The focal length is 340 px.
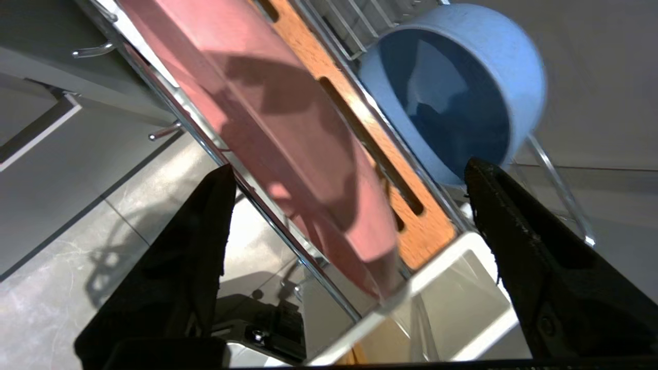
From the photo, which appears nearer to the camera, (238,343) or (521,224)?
(521,224)

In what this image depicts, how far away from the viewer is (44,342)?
0.70 metres

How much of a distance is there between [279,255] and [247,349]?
198 mm

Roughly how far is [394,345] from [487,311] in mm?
79

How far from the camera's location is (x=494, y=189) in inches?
3.89

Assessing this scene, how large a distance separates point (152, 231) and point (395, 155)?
2.185 feet

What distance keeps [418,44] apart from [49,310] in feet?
2.90

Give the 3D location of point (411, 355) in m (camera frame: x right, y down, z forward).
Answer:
(0.067, 0.136, 0.271)

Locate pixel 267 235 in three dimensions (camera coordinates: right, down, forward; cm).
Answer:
(-13.1, 10.0, 70.8)

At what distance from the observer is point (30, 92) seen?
285mm

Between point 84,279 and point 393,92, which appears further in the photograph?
point 84,279

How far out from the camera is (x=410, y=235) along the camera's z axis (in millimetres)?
246

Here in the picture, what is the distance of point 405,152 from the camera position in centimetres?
24.8

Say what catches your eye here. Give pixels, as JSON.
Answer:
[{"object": "blue bowl", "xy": [463, 97]}, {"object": "pink plate", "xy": [288, 153]}, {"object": "wood strip", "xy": [370, 149]}]

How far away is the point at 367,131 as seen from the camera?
25.5cm

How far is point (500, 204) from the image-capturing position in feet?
0.31

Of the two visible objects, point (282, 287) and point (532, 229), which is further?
point (282, 287)

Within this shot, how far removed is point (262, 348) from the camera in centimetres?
57.7
